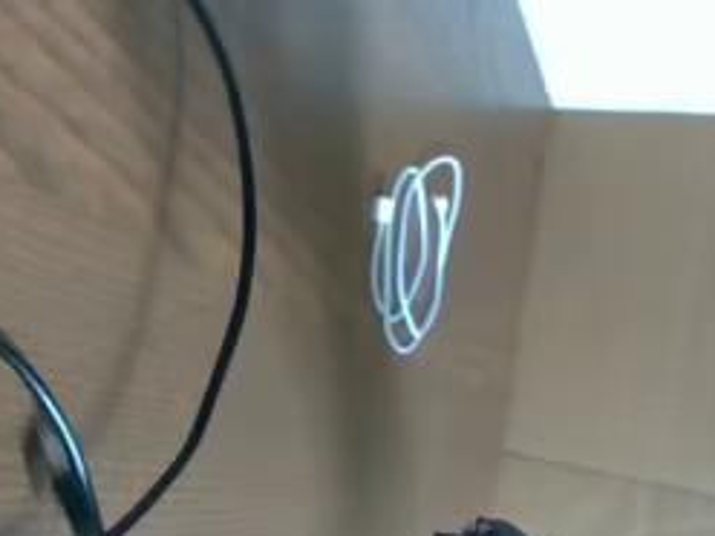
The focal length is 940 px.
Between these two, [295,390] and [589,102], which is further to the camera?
[589,102]

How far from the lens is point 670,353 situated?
1.097 meters

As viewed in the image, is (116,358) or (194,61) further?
(194,61)

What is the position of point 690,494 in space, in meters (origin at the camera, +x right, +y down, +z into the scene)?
(0.341, 0.237, 1.068)

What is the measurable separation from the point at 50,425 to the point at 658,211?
3.115 feet

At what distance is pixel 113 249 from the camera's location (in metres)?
0.304

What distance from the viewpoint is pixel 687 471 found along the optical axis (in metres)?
1.072

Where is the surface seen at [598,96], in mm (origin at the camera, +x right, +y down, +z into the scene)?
(268, -198, 1137)

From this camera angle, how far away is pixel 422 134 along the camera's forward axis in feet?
2.129

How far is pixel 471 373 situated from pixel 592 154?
1.243 feet

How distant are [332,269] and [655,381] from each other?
0.679 metres

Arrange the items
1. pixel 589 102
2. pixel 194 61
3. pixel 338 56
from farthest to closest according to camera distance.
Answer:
pixel 589 102 > pixel 338 56 > pixel 194 61

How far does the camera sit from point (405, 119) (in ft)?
1.993

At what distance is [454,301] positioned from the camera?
80.3 cm

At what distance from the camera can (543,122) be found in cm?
112.9

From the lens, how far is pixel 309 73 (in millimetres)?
449

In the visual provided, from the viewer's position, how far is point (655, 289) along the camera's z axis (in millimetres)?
1111

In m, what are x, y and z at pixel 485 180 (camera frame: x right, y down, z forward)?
(0.108, -0.078, 0.860)

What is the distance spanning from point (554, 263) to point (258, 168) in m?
0.790

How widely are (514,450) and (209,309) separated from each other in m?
0.800

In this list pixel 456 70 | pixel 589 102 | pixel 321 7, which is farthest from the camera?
pixel 589 102

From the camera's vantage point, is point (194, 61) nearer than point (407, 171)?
Yes

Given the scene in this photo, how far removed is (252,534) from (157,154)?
0.706 feet
